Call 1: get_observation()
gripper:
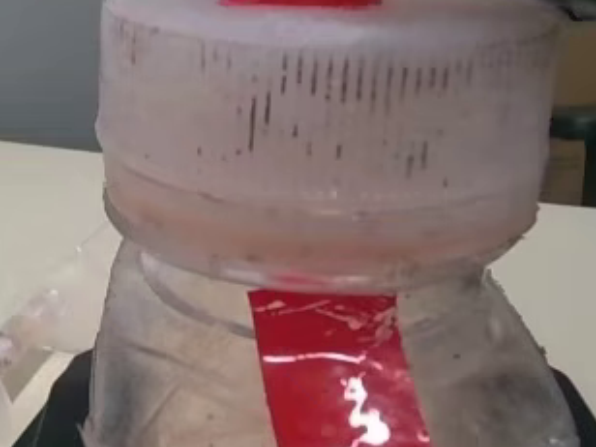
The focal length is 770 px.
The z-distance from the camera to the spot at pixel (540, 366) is 7 cm.
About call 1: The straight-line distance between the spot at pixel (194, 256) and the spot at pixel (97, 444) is 2 cm.
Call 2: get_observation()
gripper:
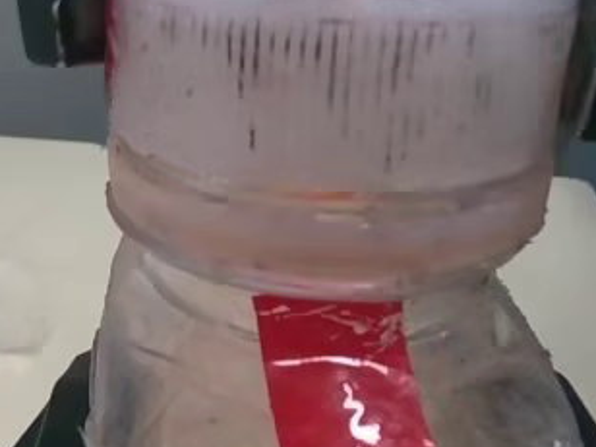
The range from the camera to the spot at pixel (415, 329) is 6 cm.
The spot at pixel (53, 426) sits 7 cm from the camera.
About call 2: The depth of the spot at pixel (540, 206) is 7 cm.
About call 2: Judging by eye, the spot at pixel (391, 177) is 6 cm from the camera.
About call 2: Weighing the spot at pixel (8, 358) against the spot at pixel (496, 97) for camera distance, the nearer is the spot at pixel (496, 97).
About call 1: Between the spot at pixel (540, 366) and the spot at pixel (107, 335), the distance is 4 cm.
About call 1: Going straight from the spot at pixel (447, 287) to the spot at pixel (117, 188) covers 3 cm.
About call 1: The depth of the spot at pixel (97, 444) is 6 cm.
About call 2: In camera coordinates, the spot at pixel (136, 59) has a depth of 6 cm.
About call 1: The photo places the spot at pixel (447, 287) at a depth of 6 cm.
